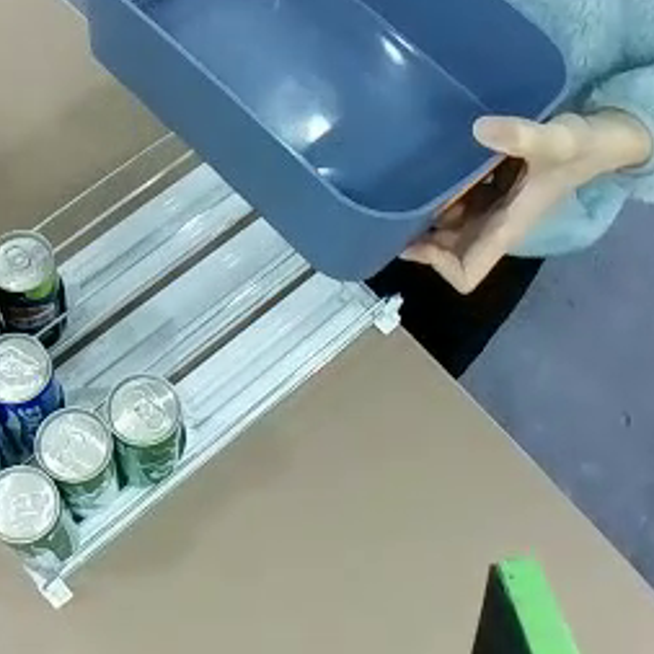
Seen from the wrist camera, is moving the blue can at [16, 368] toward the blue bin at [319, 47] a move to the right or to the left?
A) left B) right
B
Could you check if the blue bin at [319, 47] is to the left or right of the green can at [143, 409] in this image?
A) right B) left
A
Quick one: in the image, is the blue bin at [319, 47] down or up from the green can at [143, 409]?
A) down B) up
B
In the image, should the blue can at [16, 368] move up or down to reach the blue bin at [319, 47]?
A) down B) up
B
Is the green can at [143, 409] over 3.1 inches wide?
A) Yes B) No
B
